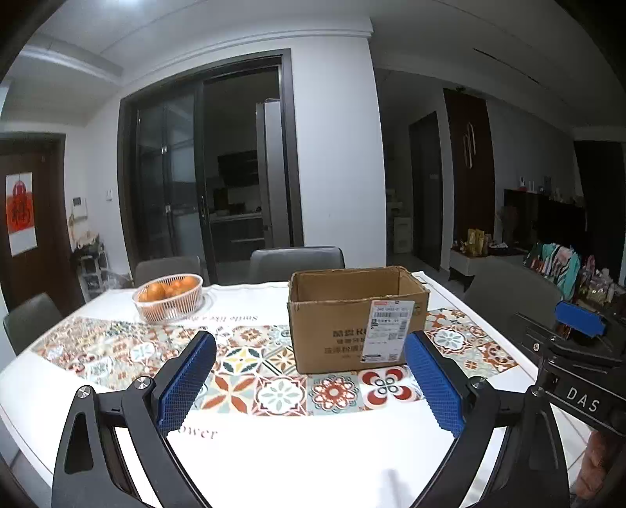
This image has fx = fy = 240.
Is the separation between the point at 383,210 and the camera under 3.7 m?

Yes.

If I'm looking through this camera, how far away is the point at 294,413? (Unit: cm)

32.3 cm.

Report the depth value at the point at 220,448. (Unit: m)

0.250 m.

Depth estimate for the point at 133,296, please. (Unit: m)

0.622 m.

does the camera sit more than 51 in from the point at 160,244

Yes.

